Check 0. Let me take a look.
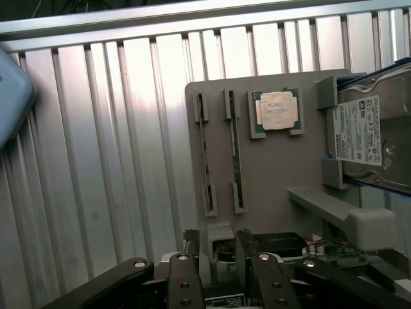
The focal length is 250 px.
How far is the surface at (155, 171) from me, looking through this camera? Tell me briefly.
Roughly 320 mm.
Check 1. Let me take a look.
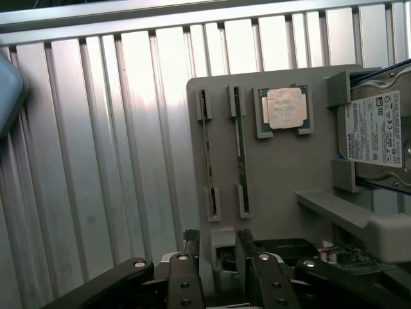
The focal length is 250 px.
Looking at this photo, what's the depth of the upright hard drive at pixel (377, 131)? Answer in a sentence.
It's about 224 mm away.
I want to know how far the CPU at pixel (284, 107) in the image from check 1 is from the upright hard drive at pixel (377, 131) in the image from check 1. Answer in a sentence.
The distance is about 91 mm.
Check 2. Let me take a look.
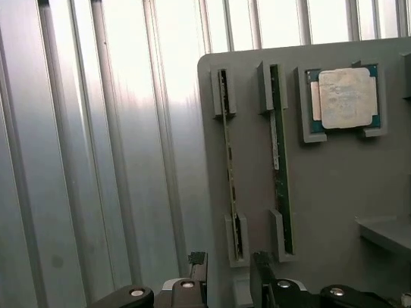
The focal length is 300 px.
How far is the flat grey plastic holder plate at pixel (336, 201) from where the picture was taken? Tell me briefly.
Around 233 mm.
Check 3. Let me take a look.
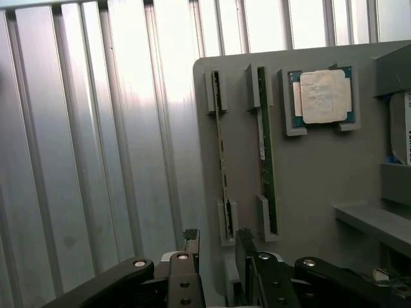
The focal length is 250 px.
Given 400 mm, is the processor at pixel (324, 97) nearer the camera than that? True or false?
True
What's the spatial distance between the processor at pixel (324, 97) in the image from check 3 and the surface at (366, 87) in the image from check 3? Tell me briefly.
About 48 mm apart.
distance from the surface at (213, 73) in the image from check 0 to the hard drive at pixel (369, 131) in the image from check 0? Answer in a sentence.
They're about 183 mm apart.
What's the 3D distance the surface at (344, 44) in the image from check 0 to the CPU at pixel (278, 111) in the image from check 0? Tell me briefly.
130 mm or so.
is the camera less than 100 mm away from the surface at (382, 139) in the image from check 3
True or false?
False
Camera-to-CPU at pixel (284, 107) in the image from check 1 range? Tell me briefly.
Looks like 278 mm.
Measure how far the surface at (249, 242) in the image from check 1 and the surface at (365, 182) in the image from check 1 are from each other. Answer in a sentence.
That's roughly 188 mm.
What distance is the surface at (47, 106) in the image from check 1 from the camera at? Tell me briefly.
294 mm or so.
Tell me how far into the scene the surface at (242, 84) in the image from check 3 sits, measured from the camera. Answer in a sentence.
It's about 221 mm away.
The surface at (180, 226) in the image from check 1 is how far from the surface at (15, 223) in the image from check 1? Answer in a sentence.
The distance is about 199 mm.
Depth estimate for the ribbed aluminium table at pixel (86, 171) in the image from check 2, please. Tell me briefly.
Close to 243 mm.
